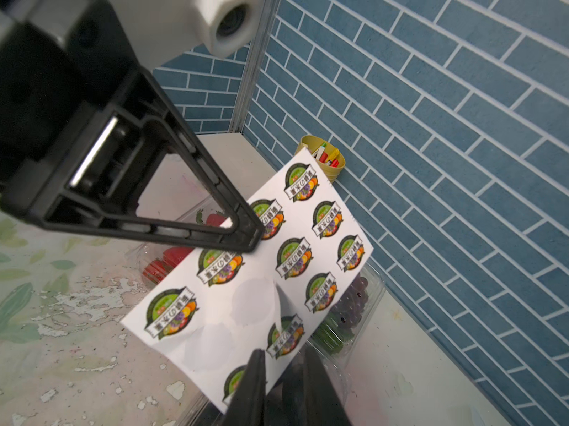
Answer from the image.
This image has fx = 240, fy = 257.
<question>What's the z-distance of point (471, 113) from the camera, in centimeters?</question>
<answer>about 43.4 cm</answer>
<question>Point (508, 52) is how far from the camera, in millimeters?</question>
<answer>about 390 mm</answer>
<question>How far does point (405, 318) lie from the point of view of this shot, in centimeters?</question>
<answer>about 54.7 cm</answer>
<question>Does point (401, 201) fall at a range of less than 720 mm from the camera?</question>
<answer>yep</answer>
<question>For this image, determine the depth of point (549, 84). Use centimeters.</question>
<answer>about 36.9 cm</answer>
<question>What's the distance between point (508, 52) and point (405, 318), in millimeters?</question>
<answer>about 491 mm</answer>
